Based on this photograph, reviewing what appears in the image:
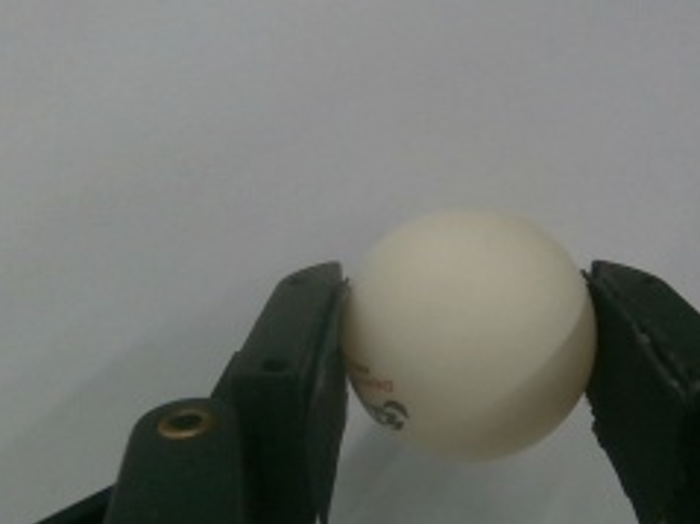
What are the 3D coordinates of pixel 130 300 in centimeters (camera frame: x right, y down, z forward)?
(-5.1, 0.9, 15.4)

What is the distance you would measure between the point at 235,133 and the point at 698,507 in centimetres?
15.7

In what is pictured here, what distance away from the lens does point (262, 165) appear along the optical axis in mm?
184

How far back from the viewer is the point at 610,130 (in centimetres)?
21.1

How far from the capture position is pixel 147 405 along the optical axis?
13.9cm

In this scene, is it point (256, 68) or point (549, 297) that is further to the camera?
point (256, 68)

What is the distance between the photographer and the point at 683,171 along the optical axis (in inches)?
7.96

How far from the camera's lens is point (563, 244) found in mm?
178

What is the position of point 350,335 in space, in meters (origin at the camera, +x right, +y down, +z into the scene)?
(0.000, 0.010, 0.087)

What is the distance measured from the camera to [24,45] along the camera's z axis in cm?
20.2

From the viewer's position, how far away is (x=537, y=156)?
199mm

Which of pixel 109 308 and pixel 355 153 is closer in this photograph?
pixel 109 308

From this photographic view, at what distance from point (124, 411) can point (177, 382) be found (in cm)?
1.2

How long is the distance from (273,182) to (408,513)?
96 millimetres

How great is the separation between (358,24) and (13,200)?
0.13 meters

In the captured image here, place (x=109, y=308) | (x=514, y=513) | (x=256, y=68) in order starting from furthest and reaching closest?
(x=256, y=68)
(x=109, y=308)
(x=514, y=513)

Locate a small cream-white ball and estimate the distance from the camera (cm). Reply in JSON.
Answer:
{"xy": [467, 329], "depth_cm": 7.2}

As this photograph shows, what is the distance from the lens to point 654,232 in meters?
0.18
